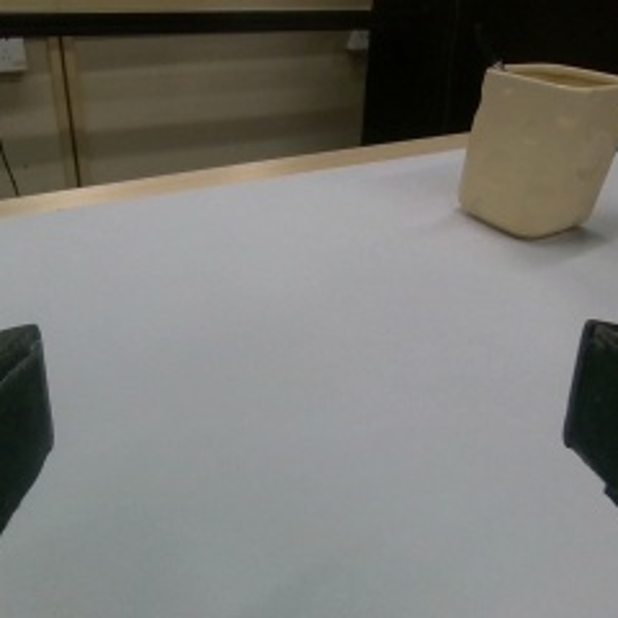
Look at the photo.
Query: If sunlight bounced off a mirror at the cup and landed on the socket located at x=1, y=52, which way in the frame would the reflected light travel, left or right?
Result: left
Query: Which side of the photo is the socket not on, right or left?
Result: right
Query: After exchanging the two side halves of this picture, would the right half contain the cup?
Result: no
